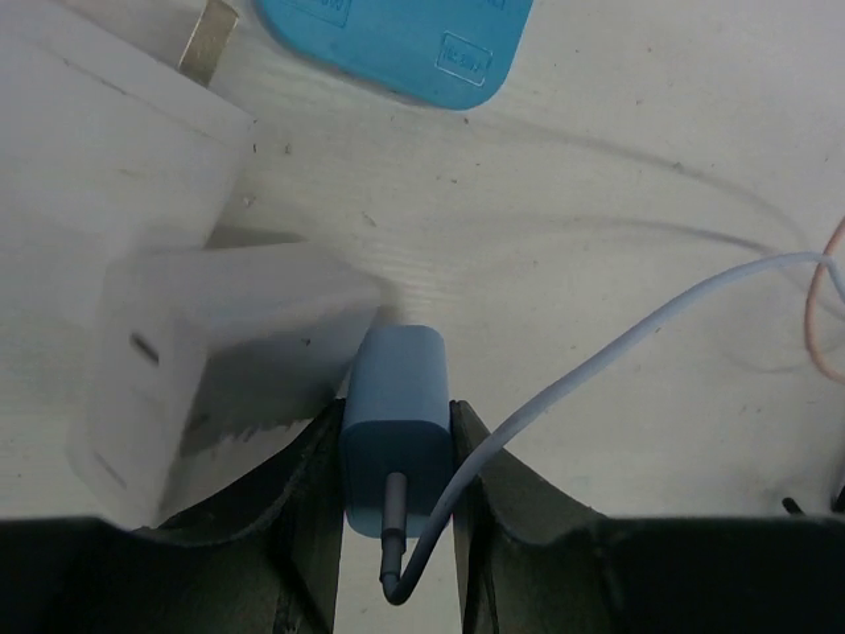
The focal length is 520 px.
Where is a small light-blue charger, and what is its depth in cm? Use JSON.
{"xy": [398, 428], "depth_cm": 11.4}
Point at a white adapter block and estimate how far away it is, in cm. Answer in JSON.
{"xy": [227, 346], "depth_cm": 9.3}
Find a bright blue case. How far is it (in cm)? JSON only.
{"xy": [444, 53], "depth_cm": 12.4}
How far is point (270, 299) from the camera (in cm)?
10.6
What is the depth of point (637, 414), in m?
0.242
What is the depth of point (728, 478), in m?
0.304
